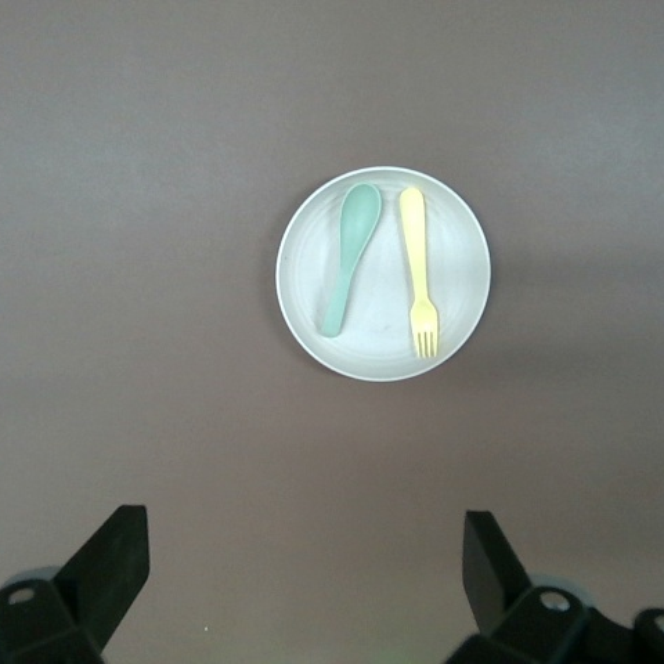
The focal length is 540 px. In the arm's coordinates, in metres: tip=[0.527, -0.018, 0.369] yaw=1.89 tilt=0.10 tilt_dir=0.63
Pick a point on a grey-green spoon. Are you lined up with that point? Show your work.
Grey-green spoon: pixel (349, 256)
Spot straight below the gripper: (318, 333)
Error right in the picture ≈ 0.032 m
Error up in the picture ≈ 0.074 m
Picture right, in the arm's axes = (cos(yaw), sin(yaw)) = (cos(1.89), sin(1.89)) = (-0.314, 0.949)
Picture up, in the arm's axes = (-sin(yaw), cos(yaw)) = (-0.949, -0.314)
Move = error right × picture right + error up × picture up = 0.032 × (-0.314, 0.949) + 0.074 × (-0.949, -0.314) = (-0.080, 0.007) m
Goal = tip + move = (0.527, -0.018) + (-0.080, 0.007) = (0.447, -0.011) m
Length of the move = √((-0.080)² + 0.007²) = 0.080 m
Lined up (within 0.02 m)? 0.080 ≥ 0.02, so no
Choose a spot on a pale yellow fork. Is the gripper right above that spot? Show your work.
Pale yellow fork: pixel (419, 270)
Spot straight below the gripper: (318, 333)
Error right in the picture ≈ 0.098 m
Error up in the picture ≈ 0.060 m
Picture right, in the arm's axes = (cos(yaw), sin(yaw)) = (cos(1.89), sin(1.89)) = (-0.314, 0.949)
Picture up, in the arm's axes = (-sin(yaw), cos(yaw)) = (-0.949, -0.314)
Move = error right × picture right + error up × picture up = 0.098 × (-0.314, 0.949) + 0.060 × (-0.949, -0.314) = (-0.088, 0.074) m
Goal = tip + move = (0.527, -0.018) + (-0.088, 0.074) = (0.439, 0.056) m
Length of the move = √((-0.088)² + 0.074²) = 0.115 m
Lined up (within 0.02 m)? 0.115 ≥ 0.02, so no
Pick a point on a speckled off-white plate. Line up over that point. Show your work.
Speckled off-white plate: pixel (383, 332)
Spot straight below the gripper: (318, 333)
Error right in the picture ≈ 0.065 m
Error up in the picture ≈ -0.001 m
Picture right, in the arm's axes = (cos(yaw), sin(yaw)) = (cos(1.89), sin(1.89)) = (-0.314, 0.949)
Picture up, in the arm's axes = (-sin(yaw), cos(yaw)) = (-0.949, -0.314)
Move = error right × picture right + error up × picture up = 0.065 × (-0.314, 0.949) + (-0.001) × (-0.949, -0.314) = (-0.019, 0.062) m
Goal = tip + move = (0.527, -0.018) + (-0.019, 0.062) = (0.508, 0.044) m
Length of the move = √((-0.019)² + 0.062²) = 0.065 m
Lined up before the move (within 0.02 m)? 0.065 ≥ 0.02, so no
